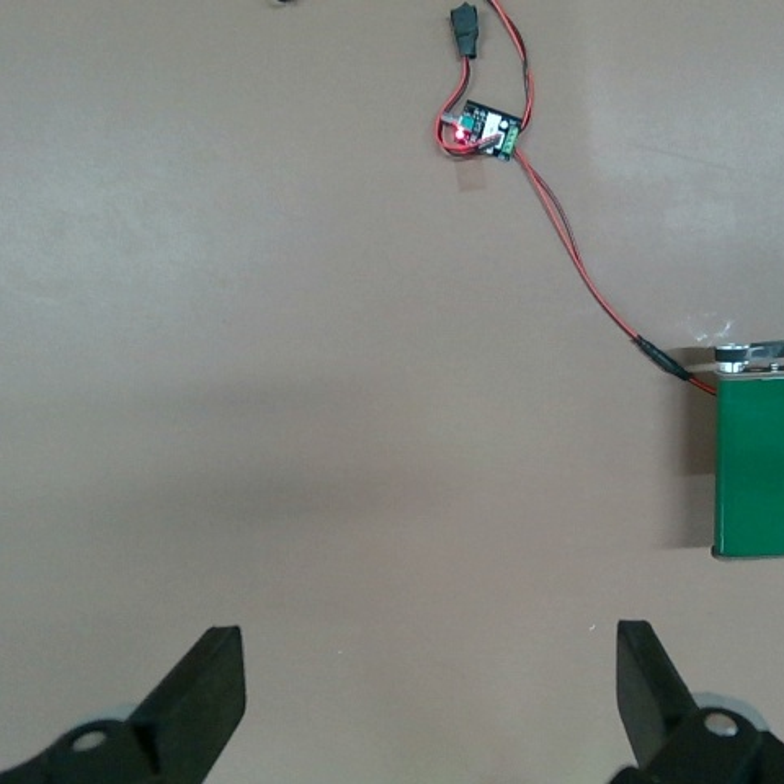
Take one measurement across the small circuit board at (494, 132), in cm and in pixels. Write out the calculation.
Actual size ≈ 4.9 cm
Endpoints: (459, 120), (516, 140)
Size in the image = √((516 − 459)² + (140 − 120)²) = 60 px
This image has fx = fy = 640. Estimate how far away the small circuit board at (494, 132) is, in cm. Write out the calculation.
Depth = focal length × actual size / size in the image = 640 × 4.9 / 60 = 52.3 cm
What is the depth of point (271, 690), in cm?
63.2
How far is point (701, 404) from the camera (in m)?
0.568
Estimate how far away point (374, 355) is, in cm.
56.6
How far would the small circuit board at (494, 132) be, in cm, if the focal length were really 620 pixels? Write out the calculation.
Depth = focal length × actual size / size in the image = 620 × 4.9 / 60 = 50.6 cm
